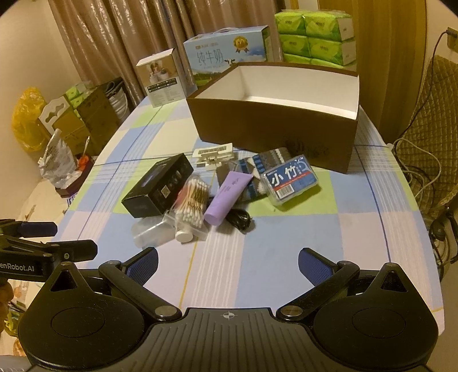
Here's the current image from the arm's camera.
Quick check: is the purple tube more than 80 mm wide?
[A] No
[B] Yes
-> A
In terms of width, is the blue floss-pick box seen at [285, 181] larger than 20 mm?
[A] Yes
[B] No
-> A
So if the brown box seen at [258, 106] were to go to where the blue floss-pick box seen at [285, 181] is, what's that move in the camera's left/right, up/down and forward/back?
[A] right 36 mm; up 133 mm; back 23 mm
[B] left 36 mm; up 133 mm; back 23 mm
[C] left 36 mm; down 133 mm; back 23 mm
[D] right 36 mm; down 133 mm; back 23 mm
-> D
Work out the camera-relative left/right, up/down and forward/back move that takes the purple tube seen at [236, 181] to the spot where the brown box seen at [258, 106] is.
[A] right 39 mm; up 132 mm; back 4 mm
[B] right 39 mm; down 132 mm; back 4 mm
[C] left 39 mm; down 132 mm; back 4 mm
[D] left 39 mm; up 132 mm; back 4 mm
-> A
